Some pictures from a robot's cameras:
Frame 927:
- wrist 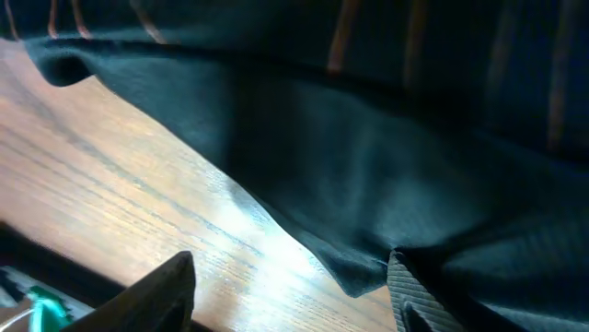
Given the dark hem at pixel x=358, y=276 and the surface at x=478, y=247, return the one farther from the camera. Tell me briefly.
The dark hem at pixel x=358, y=276.
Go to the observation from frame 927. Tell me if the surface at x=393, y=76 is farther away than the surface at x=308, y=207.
No.
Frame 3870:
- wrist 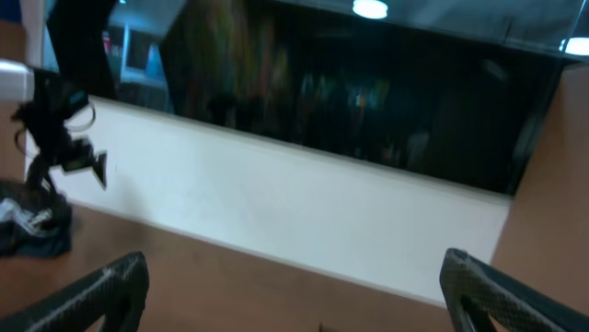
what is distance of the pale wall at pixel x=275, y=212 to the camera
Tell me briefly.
0.976 m from the camera.
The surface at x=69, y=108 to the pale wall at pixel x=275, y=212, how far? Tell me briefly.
0.614 m or so.
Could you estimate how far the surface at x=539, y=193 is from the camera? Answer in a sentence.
I'd estimate 0.782 m.
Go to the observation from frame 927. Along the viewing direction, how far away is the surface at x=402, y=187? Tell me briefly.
0.079 m, roughly.
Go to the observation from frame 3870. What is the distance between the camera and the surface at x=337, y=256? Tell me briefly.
0.972 m or so.
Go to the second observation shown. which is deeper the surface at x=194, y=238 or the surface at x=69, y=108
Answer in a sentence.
It's the surface at x=194, y=238.
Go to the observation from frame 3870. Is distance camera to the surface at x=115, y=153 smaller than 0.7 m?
No.
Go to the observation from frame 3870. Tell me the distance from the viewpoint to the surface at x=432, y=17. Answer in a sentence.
It's 0.833 m away.
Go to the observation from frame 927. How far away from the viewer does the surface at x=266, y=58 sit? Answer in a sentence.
The surface at x=266, y=58 sits about 0.069 m away.
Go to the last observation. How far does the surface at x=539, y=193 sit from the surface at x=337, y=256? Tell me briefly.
Estimated: 0.581 m.
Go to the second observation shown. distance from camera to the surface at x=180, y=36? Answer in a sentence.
It's roughly 0.940 m from the lens.
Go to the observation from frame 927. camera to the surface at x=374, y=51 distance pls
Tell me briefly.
Looks like 0.062 m.
